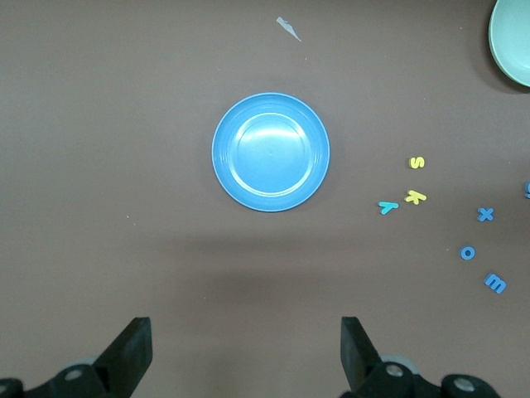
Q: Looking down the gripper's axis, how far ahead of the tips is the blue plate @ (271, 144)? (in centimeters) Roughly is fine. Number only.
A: 40
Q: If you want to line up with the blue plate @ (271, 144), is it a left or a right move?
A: right
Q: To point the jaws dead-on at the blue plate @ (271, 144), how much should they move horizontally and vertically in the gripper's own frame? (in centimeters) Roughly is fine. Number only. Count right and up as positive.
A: [2, 13]
